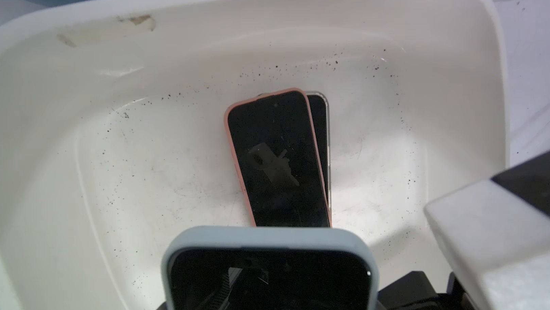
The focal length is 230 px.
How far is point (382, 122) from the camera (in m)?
0.25
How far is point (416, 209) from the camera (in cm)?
28.2
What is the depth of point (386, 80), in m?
0.24
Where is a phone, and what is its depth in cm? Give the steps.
Position in the image: (269, 125)
Opposite edges: (237, 172), (318, 155)
Span in pixels = √((318 − 237)² + (172 − 155)²) = 83 px
Physical span ≈ 7.3 cm
Distance from the camera = focal length × physical span / span in pixels = 230 × 7.3 / 83 = 20.2 cm
